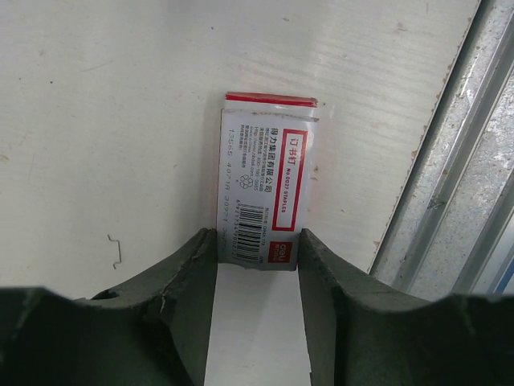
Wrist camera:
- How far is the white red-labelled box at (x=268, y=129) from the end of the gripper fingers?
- 51 millimetres
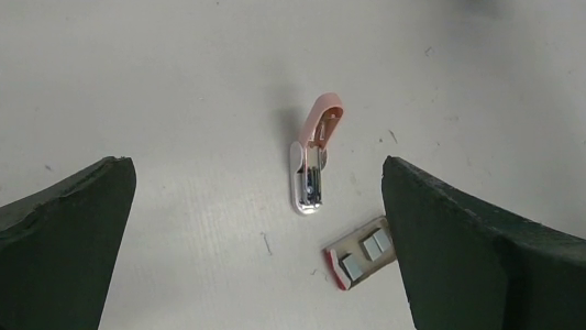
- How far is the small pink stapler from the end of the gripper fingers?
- 240 millimetres
